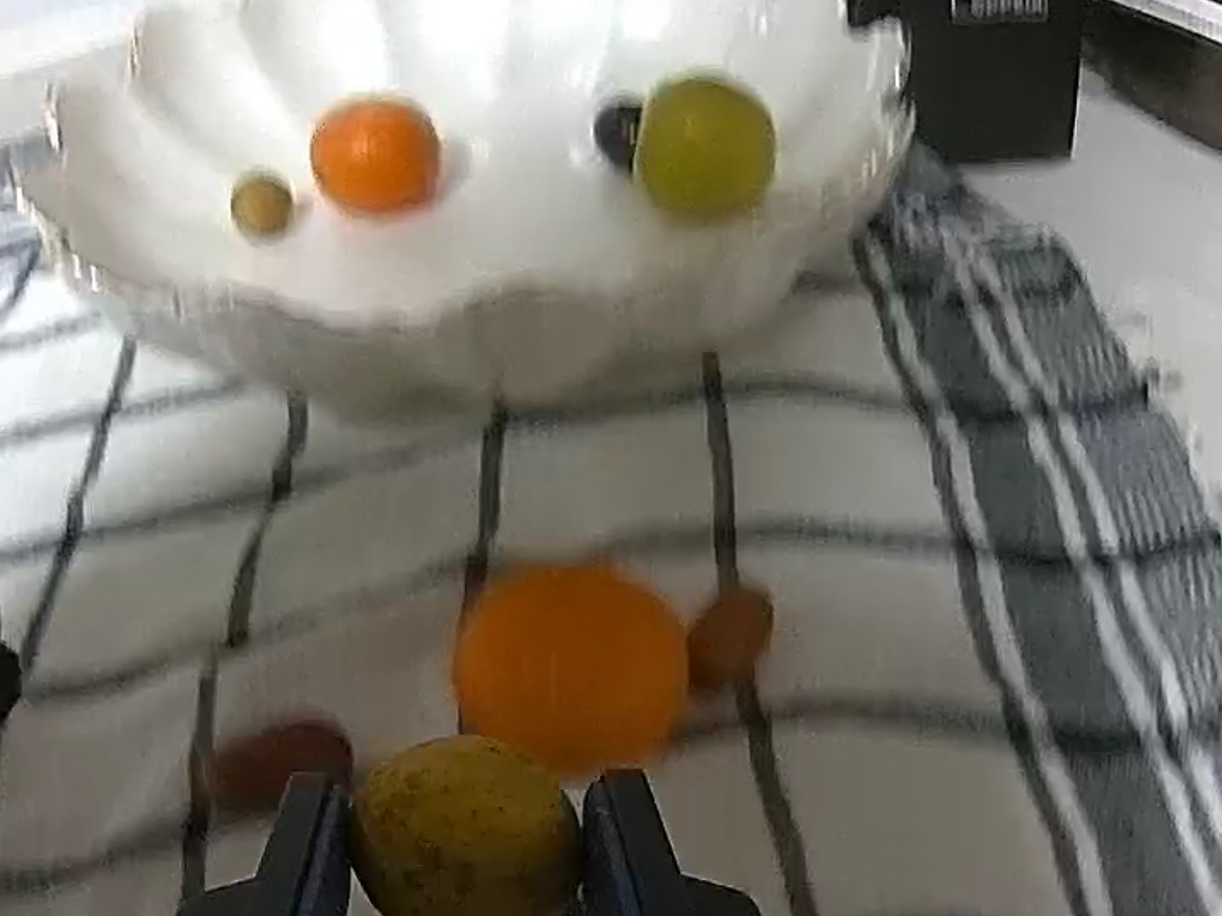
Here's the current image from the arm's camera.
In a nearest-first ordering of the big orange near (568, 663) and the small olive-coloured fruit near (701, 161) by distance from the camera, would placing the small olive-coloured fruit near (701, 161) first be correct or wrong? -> wrong
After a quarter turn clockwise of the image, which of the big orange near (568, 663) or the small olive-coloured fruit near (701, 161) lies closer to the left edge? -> the big orange
